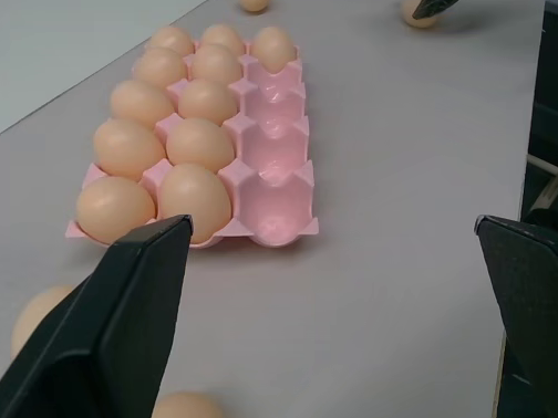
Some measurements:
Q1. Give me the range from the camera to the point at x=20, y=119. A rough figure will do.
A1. 36 cm

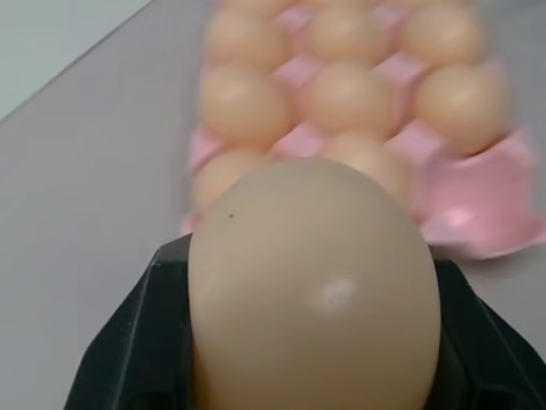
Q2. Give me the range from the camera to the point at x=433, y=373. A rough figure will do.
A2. 7 cm

